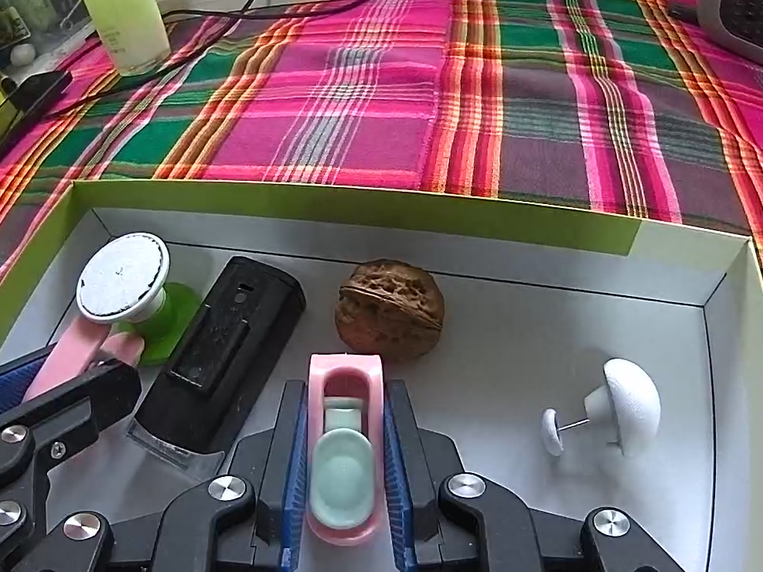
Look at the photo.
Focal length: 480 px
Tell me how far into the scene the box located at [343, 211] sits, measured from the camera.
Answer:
14.3 centimetres.
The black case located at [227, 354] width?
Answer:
2.7 centimetres.
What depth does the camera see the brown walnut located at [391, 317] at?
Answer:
12.4 centimetres.
